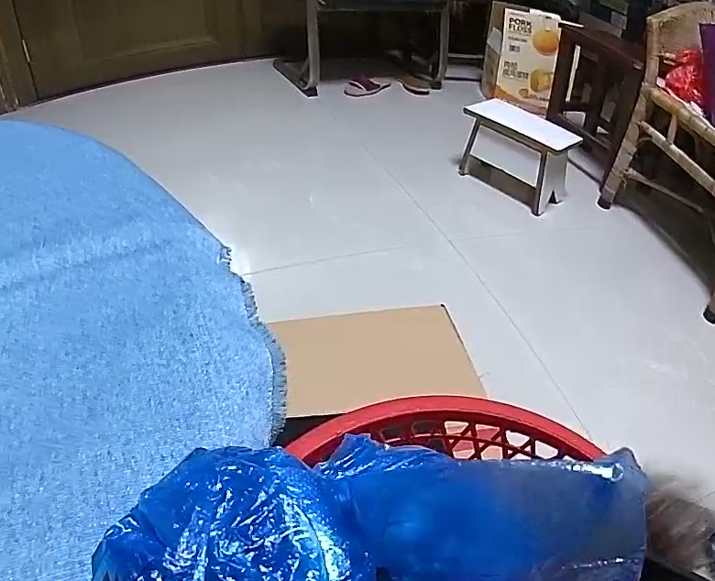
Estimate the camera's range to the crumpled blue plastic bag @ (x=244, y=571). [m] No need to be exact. 0.08
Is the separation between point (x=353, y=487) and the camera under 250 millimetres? Yes.
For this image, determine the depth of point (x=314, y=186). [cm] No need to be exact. 151
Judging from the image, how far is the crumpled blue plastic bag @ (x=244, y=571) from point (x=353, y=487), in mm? 29
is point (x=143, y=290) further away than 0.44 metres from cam No.
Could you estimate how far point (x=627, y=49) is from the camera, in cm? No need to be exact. 148
